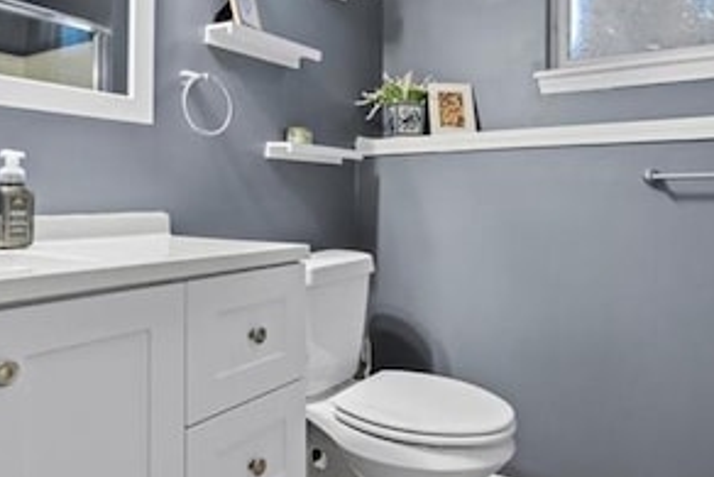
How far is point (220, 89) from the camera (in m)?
1.623
